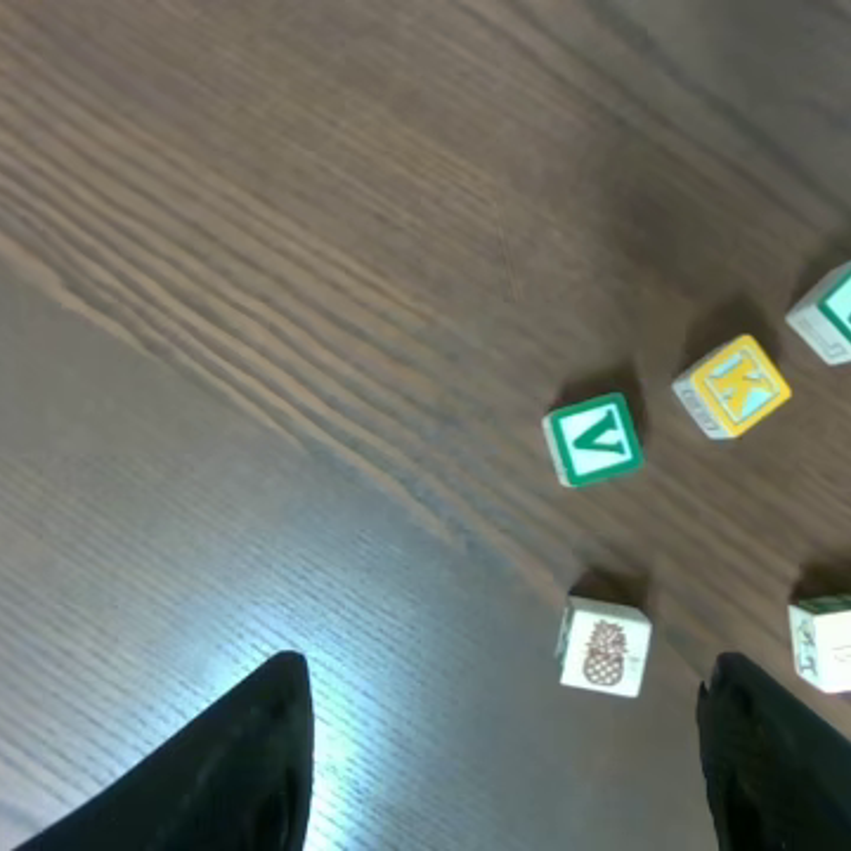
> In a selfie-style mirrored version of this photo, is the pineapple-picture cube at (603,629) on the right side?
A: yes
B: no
B
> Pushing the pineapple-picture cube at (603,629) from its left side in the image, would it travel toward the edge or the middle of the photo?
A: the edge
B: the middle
A
